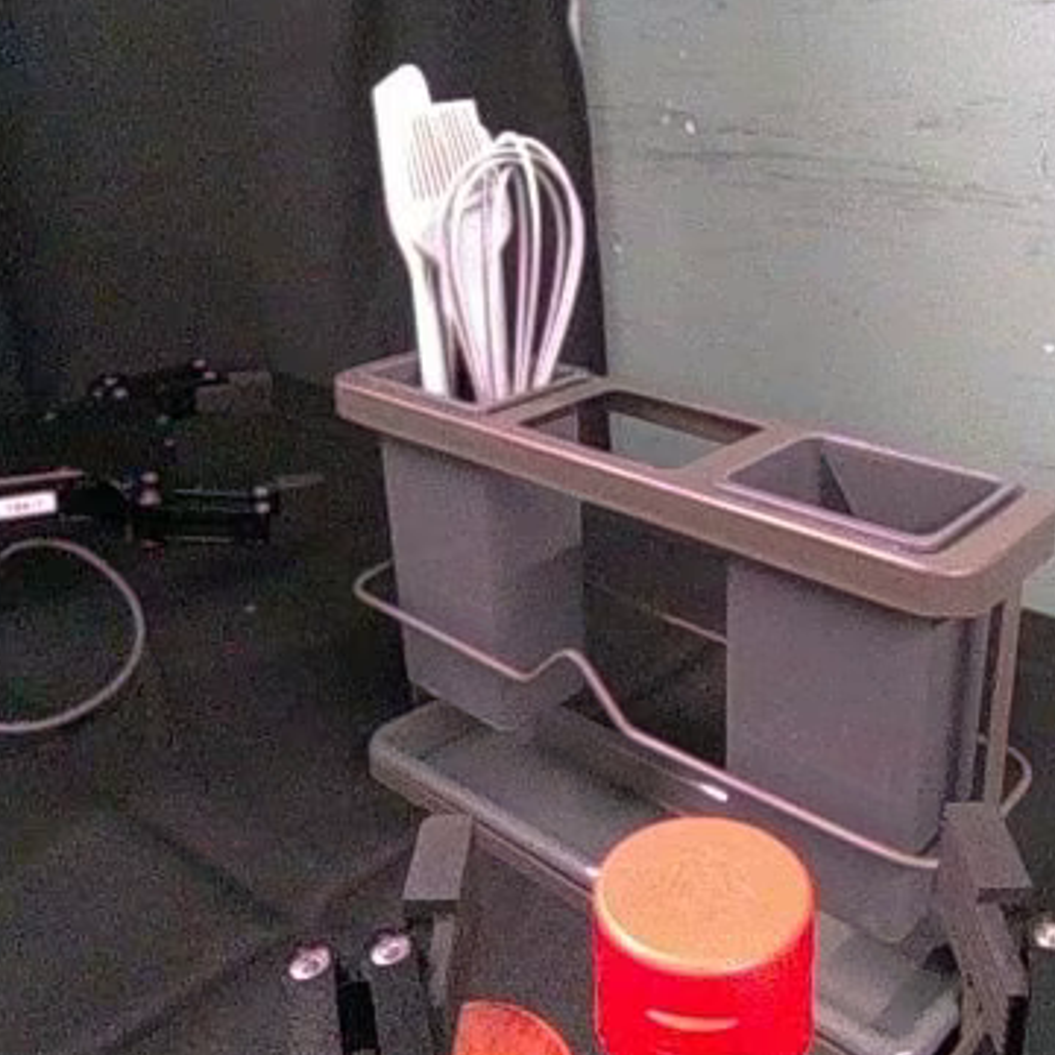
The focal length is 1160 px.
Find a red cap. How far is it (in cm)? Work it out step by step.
Pixel: (698, 950)
Edge pixels: (590, 949), (816, 949)
Apparent span = 816 − 590 = 226 px
Real span ≈ 2.8 cm
Distance from the camera = focal length × real span / apparent span = 1160 × 2.8 / 226 = 14.4 cm
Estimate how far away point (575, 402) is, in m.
0.366
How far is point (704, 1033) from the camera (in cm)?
13.8
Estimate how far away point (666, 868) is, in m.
0.152
